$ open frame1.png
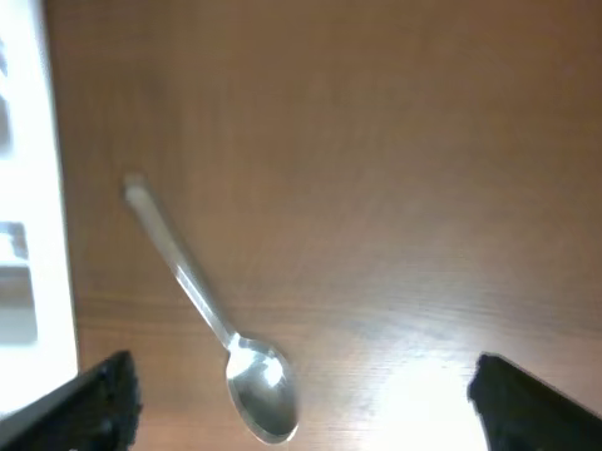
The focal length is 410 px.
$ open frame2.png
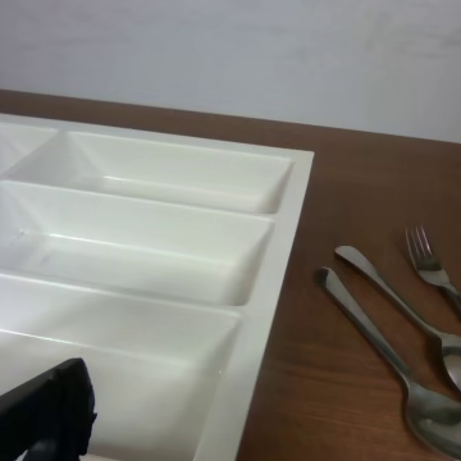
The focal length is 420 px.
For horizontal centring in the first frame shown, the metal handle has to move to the right.
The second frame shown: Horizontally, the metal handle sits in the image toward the right.
